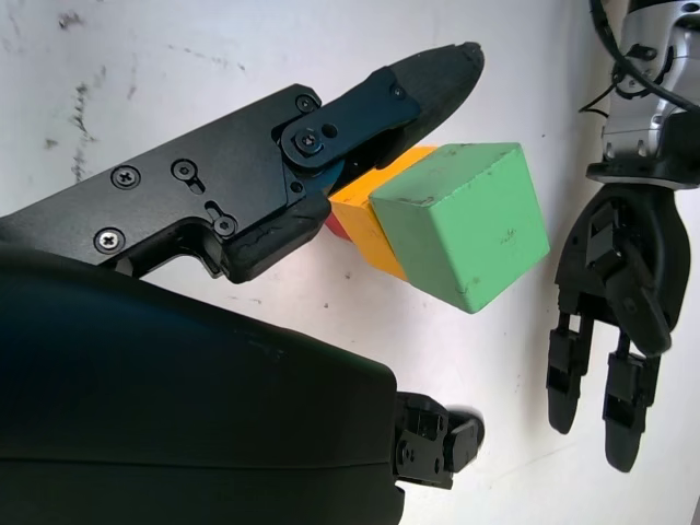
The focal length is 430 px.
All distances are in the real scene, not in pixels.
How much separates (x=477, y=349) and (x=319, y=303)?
6.06 inches

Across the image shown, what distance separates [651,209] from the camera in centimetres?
27.2

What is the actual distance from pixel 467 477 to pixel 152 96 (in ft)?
1.236

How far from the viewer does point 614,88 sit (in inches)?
12.07

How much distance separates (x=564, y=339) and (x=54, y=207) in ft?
1.033

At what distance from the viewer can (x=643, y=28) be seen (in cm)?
28.0

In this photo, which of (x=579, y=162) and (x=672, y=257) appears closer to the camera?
(x=672, y=257)

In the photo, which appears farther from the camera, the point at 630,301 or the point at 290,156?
the point at 630,301

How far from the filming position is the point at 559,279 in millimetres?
306

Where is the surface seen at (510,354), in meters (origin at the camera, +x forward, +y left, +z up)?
(0.379, -0.134, -0.081)

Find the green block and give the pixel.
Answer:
[464,223]

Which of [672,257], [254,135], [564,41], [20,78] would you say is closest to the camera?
[254,135]

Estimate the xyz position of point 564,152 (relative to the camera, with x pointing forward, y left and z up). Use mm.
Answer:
(359, -173, 94)

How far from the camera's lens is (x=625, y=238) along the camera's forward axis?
0.266 m

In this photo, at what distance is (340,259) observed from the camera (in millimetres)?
281

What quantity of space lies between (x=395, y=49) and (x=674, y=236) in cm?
21.6

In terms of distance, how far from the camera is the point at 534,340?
39.0 centimetres

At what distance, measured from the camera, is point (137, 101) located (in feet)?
0.749
